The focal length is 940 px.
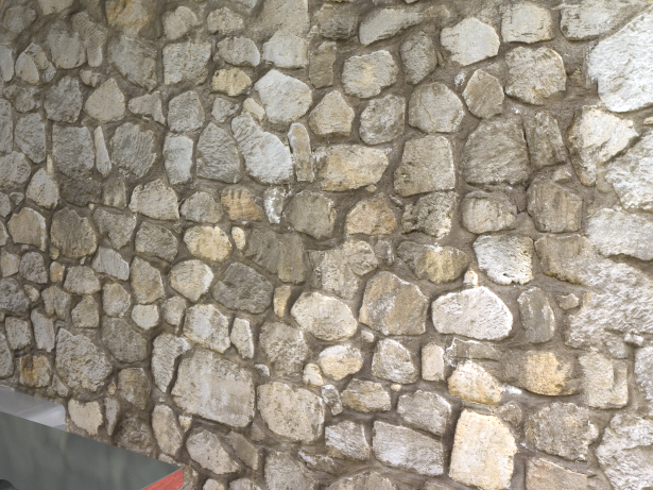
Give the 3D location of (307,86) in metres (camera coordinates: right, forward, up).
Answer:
(-0.05, 2.61, 0.44)

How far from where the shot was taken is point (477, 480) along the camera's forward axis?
2.54 meters

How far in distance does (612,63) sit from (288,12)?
89 cm

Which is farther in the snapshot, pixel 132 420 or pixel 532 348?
pixel 132 420

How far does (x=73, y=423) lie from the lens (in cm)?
337

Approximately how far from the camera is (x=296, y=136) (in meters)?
2.66

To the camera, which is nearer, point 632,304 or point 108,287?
point 632,304

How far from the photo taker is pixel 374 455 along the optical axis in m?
2.70

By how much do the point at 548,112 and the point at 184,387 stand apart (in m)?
1.47

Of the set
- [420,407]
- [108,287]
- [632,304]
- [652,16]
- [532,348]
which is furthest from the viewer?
[108,287]

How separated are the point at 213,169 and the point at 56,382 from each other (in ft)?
3.64

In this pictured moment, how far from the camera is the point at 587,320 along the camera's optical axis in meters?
2.30

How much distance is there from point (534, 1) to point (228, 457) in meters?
1.66

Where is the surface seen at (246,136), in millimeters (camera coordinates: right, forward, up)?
(-235, 2753, 319)

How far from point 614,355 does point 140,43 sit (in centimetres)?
167

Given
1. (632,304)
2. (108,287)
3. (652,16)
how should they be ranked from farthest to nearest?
(108,287)
(632,304)
(652,16)

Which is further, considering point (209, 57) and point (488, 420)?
point (209, 57)

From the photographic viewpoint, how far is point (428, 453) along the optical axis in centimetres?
260

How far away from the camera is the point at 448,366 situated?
2522 millimetres

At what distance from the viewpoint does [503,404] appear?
2.45m

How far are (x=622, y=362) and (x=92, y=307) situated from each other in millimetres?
1768

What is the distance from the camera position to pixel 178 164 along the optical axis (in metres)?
2.91

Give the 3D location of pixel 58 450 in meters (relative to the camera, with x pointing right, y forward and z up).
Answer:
(-0.59, 2.06, -0.45)
